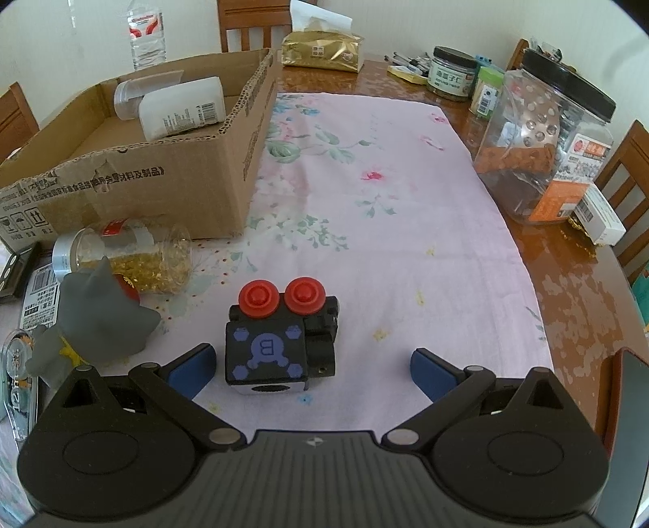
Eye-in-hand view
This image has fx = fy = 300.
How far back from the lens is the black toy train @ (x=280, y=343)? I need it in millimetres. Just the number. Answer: 126
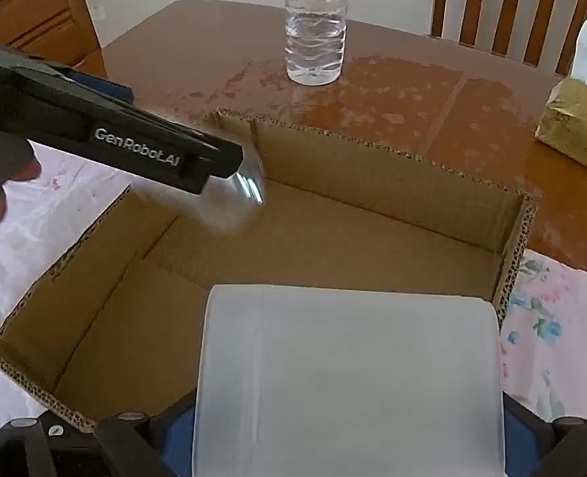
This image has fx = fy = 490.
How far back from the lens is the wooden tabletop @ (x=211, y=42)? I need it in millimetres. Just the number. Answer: 608
